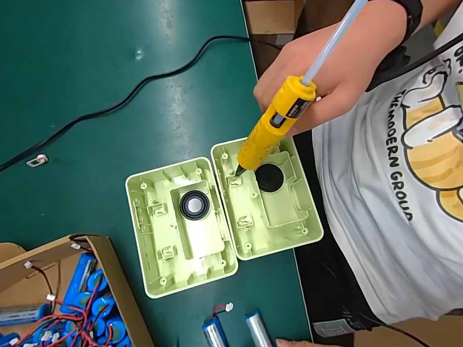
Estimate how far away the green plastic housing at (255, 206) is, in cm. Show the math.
Edges: (244, 137), (273, 253)
True size ≈ 15.3 cm
Size in the image = √((273 − 244)² + (253 − 137)²) = 120 px
Focal length ≈ 240 px
Depth = focal length × true size / size in the image = 240 × 15.3 / 120 = 30.6 cm
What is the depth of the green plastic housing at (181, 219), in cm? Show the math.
Edges: (161, 167), (194, 286)
True size ≈ 15.3 cm
Size in the image = √((194 − 161)² + (286 − 167)²) = 123 px
Depth = focal length × true size / size in the image = 240 × 15.3 / 123 = 29.9 cm
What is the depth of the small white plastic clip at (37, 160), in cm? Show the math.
Edges: (27, 164), (47, 156)
True size ≈ 3.0 cm
Size in the image = √((47 − 27)² + (164 − 156)²) = 22 px
Depth = focal length × true size / size in the image = 240 × 3.0 / 22 = 32.7 cm
